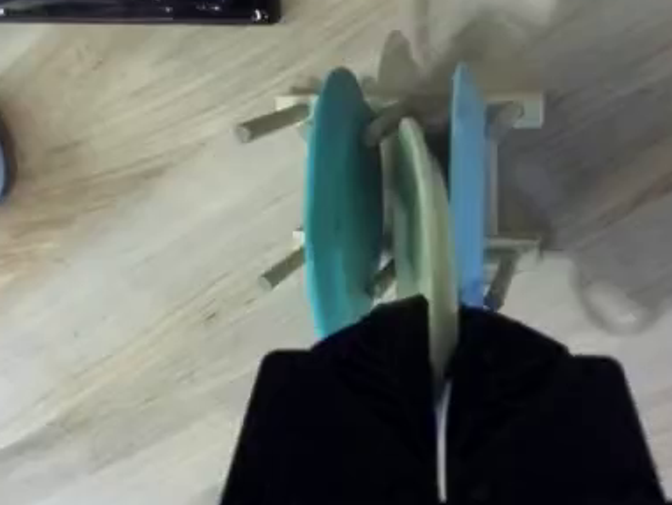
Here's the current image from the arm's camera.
Query: Compute the depth of the point at (82, 200) in camera coordinates.
1: 40 centimetres 2: 57 centimetres 3: 19 centimetres 4: 28 centimetres
Result: 1
Query: So how far away from us is the point at (295, 311) in this picture?
1: 69 centimetres 2: 37 centimetres
Result: 2
Query: At what distance from the camera does the point at (66, 147) appear?
1: 20 centimetres 2: 77 centimetres 3: 39 centimetres 4: 150 centimetres
Result: 3
Query: need distance the point at (82, 200) to the point at (66, 147)
1: 3 centimetres 2: 2 centimetres
Result: 1
Query: I'd like to know the distance between the point at (37, 216) and the point at (104, 502).
1: 21 centimetres 2: 7 centimetres 3: 13 centimetres
Result: 1
Query: Depth check: is the point at (37, 216) in front of the point at (104, 502) from the camera's point of view?
1: Yes 2: No
Result: 1
Query: I wonder if the point at (210, 241) is further away from the camera than the point at (32, 368).
1: Yes 2: No
Result: 2
